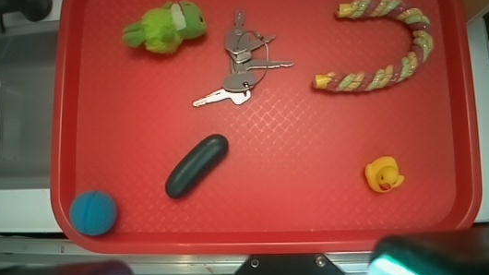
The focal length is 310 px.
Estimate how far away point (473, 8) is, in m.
0.29
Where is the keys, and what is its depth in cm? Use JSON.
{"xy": [244, 67], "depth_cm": 30.1}
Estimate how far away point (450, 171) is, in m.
0.30
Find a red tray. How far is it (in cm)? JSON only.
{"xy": [257, 224], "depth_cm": 29.3}
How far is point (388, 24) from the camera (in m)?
0.31
